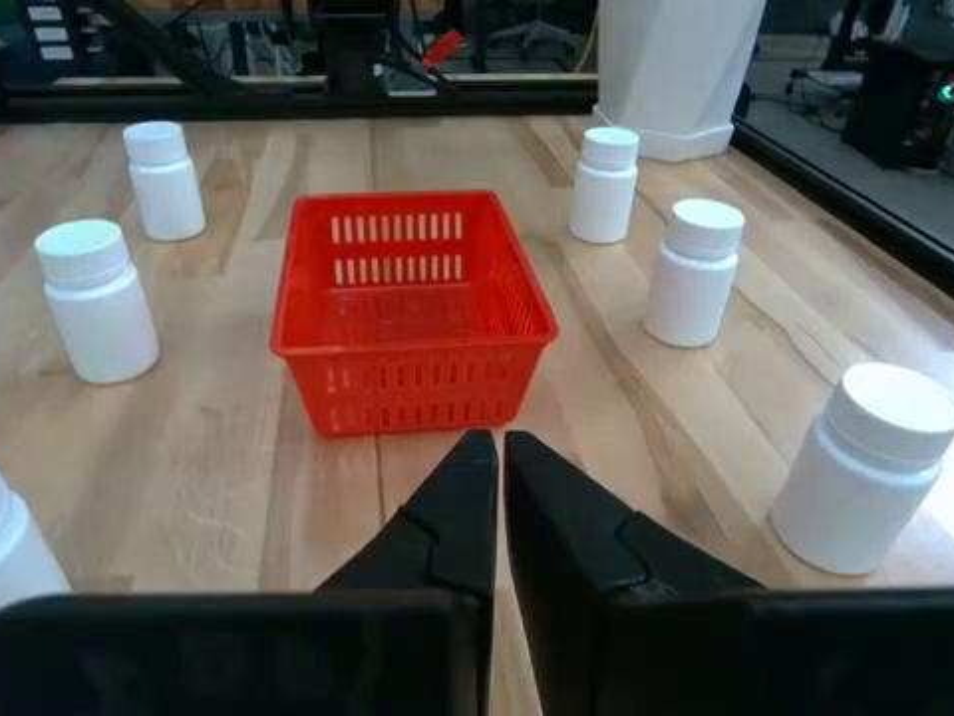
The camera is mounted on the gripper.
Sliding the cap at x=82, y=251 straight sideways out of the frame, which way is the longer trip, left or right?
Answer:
Right
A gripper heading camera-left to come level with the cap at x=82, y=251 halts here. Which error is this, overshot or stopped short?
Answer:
Stopped short
